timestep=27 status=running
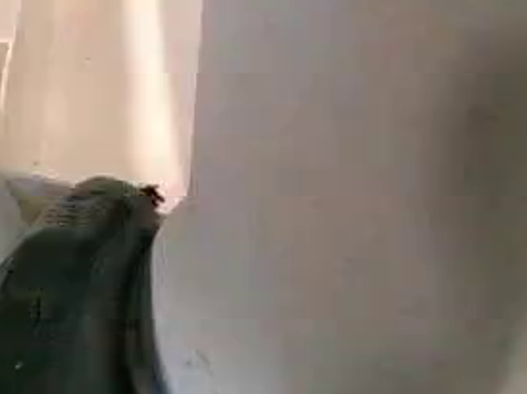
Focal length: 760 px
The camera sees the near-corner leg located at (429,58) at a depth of 4.7 centimeters.
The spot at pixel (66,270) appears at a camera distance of 7.2 centimeters.
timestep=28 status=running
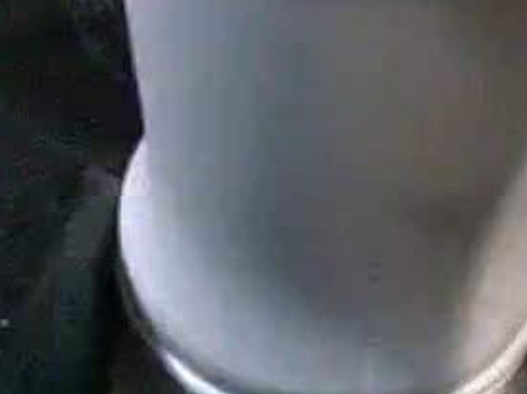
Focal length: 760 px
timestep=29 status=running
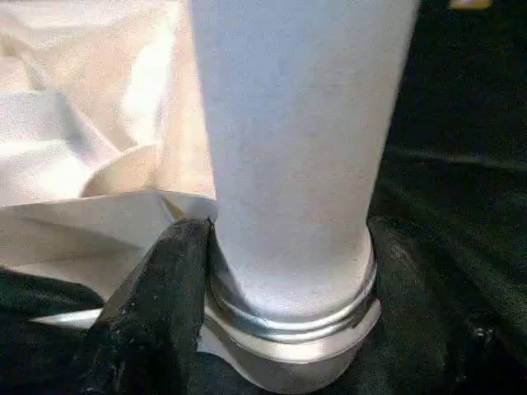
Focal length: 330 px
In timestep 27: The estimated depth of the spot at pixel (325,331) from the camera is 6.4 centimeters.
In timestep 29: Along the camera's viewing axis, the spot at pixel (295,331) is 8.5 centimeters out.
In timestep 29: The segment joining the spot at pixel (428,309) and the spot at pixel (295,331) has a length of 3.3 centimeters.
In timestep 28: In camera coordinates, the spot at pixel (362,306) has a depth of 6.8 centimeters.
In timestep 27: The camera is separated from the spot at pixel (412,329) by 6.4 centimeters.
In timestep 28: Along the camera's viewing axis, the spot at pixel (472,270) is 6.8 centimeters out.
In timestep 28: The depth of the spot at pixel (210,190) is 6.3 centimeters.
